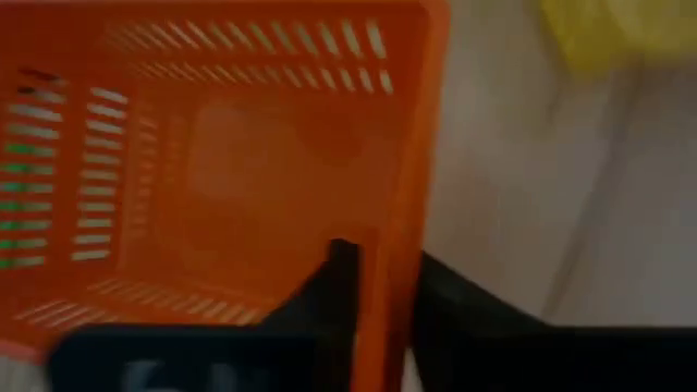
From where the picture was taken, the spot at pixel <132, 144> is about 16.3 centimetres away.
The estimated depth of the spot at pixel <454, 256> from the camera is 13.5 centimetres.
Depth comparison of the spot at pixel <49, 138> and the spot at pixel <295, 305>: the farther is the spot at pixel <49, 138>.
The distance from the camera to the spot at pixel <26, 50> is 13.7 centimetres.
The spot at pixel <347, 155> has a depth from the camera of 13.9 centimetres.
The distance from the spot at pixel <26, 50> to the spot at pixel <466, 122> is 17.3 centimetres.
